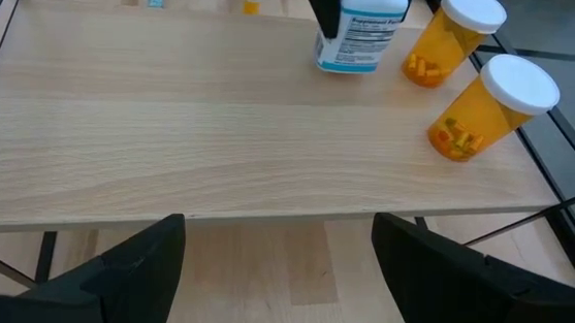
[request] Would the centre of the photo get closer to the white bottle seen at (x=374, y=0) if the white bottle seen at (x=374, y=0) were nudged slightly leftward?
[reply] yes
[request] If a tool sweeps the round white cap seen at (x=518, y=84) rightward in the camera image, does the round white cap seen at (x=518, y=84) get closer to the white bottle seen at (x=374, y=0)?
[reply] no
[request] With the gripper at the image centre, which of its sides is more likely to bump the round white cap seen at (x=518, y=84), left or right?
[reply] right
